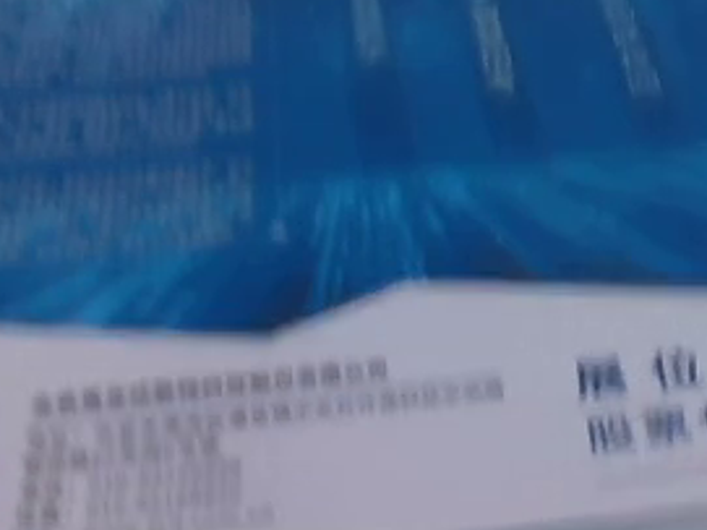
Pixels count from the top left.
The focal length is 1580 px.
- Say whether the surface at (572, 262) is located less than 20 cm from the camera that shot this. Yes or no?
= No.
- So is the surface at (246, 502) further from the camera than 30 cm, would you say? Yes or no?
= No.
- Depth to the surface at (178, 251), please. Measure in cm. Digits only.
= 28.6
